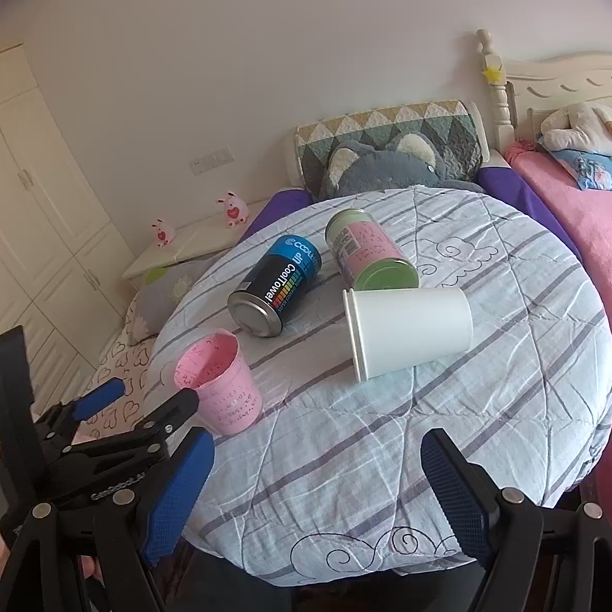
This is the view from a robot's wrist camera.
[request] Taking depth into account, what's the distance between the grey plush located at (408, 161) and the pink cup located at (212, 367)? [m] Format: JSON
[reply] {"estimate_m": 0.923}
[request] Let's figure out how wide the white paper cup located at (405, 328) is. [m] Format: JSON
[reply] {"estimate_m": 0.057}
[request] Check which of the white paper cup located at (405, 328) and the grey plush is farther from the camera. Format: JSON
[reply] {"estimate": "grey plush"}
